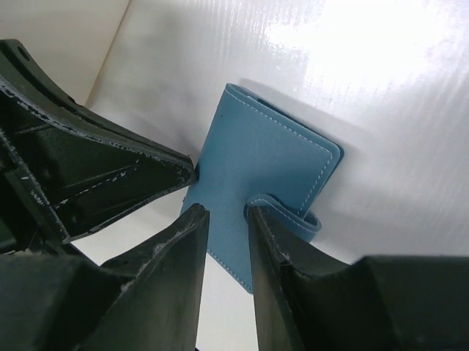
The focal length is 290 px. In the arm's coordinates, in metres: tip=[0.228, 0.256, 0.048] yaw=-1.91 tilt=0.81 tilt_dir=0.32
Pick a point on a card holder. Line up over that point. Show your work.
Card holder: pixel (261, 159)
Going straight down, the gripper lands at: (249, 196)
Gap right in the image ≈ 0.007 m
Gap up in the image ≈ 0.024 m
Image right, in the arm's axes = (cos(yaw), sin(yaw)) = (cos(-1.91), sin(-1.91)) = (-0.333, -0.943)
Image up, in the arm's axes = (-sin(yaw), cos(yaw)) = (0.943, -0.333)
Move = gap right × image right + gap up × image up = 0.007 × (-0.333, -0.943) + 0.024 × (0.943, -0.333) = (0.020, -0.015) m
Target = tip + move = (0.228, 0.256) + (0.020, -0.015) = (0.248, 0.241) m
Length of the move = √(0.020² + (-0.015)²) = 0.025 m
Lined up to begin with (within 0.02 m)? 0.025 ≥ 0.02, so no
